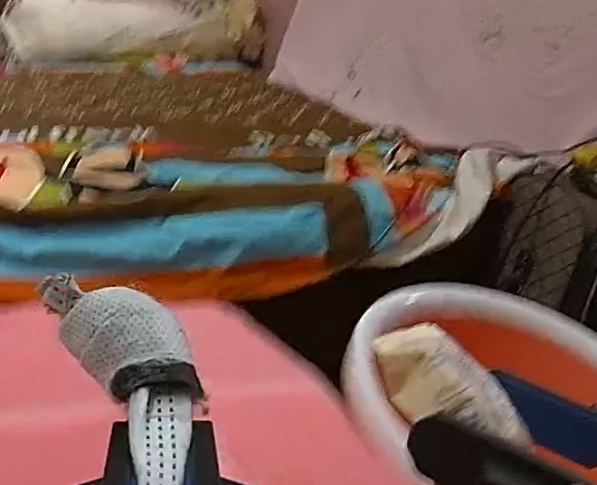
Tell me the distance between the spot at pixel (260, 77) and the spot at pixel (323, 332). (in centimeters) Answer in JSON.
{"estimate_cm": 128.8}
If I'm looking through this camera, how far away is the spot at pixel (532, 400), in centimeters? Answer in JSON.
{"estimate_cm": 17.1}
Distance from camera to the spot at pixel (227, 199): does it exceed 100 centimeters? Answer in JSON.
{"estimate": false}
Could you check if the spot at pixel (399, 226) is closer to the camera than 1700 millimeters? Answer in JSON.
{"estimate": true}
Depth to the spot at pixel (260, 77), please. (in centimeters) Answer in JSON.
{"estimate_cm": 179.5}
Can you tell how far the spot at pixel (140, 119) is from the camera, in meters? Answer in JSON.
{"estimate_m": 1.108}
